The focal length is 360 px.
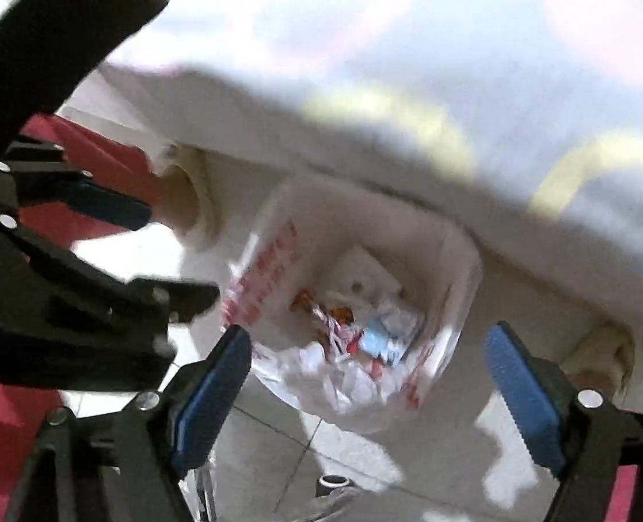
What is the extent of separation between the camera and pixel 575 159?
119mm

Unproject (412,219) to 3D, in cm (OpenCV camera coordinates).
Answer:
(9.4, -4.3, 36.0)

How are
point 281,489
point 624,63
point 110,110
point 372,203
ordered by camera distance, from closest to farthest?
point 624,63 < point 372,203 < point 110,110 < point 281,489

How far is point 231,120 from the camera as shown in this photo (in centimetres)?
25.5

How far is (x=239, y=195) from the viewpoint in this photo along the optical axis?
64.8cm

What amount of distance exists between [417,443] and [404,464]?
41 millimetres

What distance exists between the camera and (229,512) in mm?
518

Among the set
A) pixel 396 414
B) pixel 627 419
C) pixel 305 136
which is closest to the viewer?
pixel 627 419

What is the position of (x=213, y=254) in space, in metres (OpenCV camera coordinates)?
(-0.198, -0.010, 0.633)

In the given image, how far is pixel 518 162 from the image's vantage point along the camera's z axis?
0.433ft

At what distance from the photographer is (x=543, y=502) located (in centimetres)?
40.7

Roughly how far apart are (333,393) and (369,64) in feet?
0.91

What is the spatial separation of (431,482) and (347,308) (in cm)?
31.7

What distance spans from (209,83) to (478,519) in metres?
0.67

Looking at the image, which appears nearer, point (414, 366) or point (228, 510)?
point (414, 366)

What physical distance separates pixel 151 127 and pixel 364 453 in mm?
577

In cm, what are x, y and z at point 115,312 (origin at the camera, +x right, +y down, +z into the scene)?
(-6.6, 1.7, 9.9)

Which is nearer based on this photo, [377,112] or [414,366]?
[377,112]

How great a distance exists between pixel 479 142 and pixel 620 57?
104 mm

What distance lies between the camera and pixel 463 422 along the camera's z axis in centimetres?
48.0

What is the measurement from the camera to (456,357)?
504 mm

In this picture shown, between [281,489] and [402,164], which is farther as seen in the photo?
[281,489]

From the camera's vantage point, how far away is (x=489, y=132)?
13.3 centimetres
